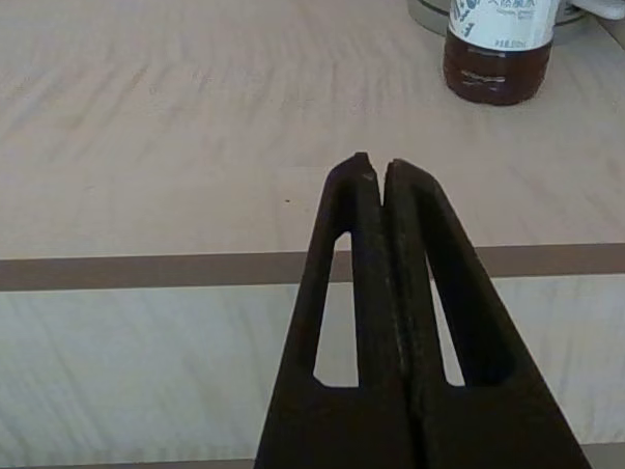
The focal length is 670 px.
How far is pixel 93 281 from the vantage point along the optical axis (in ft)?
1.025

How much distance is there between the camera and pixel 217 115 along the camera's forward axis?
407mm

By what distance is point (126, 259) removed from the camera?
1.035 feet

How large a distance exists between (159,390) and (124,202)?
0.102m

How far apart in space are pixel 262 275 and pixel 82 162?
13.3cm

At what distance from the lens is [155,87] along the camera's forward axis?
43.5 cm

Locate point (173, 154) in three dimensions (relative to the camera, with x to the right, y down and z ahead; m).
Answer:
(-0.076, -0.045, 0.377)

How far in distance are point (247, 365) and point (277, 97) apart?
0.560 ft

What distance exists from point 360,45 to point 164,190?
7.84 inches

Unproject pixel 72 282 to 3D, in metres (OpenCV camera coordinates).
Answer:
(-0.109, 0.022, 0.312)

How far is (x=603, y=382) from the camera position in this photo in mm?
371

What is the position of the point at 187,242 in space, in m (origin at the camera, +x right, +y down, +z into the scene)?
(-0.059, 0.004, 0.323)

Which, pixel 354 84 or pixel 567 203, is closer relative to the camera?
pixel 567 203

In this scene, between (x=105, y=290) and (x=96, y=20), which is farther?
(x=96, y=20)

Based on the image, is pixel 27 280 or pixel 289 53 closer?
pixel 27 280

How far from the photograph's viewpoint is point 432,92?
1.373ft

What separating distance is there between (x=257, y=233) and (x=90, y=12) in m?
0.302

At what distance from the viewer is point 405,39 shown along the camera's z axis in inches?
18.78

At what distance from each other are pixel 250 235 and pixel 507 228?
124 mm

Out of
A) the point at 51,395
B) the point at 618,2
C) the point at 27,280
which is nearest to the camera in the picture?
the point at 27,280

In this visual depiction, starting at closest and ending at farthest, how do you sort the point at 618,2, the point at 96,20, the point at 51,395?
the point at 51,395
the point at 618,2
the point at 96,20

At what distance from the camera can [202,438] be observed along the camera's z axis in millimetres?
395

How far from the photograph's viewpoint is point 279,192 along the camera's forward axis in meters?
0.348
